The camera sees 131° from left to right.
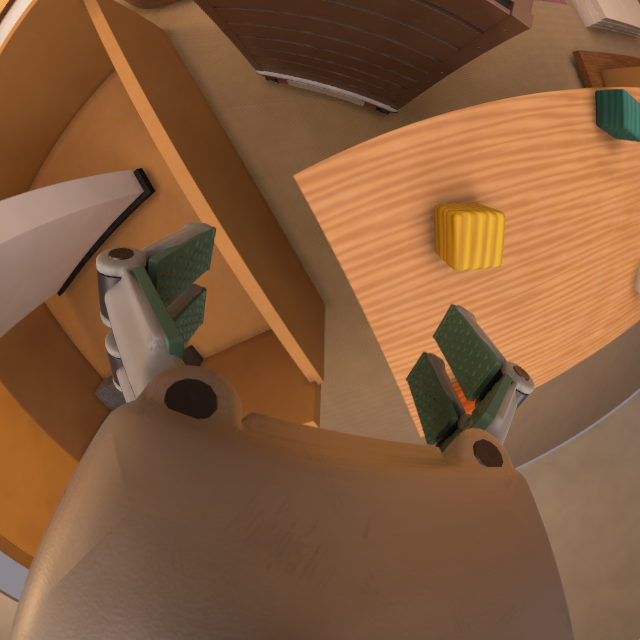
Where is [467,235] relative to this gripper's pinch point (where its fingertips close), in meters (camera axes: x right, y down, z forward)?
(0.181, -0.101, 0.173)

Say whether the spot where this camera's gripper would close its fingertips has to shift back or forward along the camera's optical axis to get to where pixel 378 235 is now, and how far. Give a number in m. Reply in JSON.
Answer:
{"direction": "forward", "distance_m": 0.258}

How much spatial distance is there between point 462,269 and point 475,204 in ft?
0.350

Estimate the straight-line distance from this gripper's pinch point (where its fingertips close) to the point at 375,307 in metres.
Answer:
0.332

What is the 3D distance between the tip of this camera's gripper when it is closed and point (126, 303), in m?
0.088

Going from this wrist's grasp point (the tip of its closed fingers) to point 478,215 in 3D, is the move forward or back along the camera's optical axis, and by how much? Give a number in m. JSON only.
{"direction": "forward", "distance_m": 0.159}

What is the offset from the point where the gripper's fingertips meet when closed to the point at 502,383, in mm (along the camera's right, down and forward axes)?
(56, 24, -55)

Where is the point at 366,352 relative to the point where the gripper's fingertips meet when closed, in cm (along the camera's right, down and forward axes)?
(23.8, 17.1, 129.2)

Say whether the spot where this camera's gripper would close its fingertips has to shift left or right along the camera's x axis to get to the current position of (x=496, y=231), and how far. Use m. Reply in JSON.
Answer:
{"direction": "right", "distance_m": 0.224}

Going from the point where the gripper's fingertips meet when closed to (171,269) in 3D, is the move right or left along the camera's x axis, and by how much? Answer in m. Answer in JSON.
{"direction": "left", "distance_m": 0.049}

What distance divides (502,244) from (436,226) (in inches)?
3.90

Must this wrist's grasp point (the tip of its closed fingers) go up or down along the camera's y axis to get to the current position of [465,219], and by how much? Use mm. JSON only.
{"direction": "up", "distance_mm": 118}

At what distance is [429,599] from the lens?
0.062 feet

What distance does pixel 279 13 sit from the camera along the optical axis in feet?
0.911

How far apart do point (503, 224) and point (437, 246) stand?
0.106m

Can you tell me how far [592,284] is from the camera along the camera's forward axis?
40.0 cm

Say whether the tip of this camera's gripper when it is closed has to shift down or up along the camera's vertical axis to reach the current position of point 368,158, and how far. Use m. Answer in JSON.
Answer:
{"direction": "up", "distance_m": 0.215}

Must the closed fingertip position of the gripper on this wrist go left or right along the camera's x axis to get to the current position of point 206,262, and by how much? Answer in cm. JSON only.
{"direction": "left", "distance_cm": 5.1}

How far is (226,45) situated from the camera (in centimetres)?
68.0

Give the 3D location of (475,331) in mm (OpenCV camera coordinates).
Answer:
(65, 5, 104)
